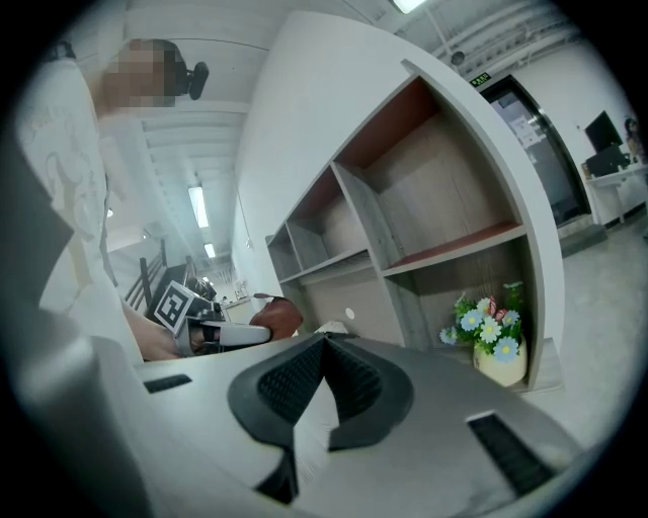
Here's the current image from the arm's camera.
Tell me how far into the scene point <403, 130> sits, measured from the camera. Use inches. It's roughly 10.4 in from the lens.
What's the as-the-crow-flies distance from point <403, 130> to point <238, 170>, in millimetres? Approximately 2127 mm.
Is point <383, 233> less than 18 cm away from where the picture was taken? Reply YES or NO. NO
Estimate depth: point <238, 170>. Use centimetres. Point <238, 170> sits about 170.7 cm away.
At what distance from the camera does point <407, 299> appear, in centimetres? 32.7 cm or so.
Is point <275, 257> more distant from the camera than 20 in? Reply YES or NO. YES
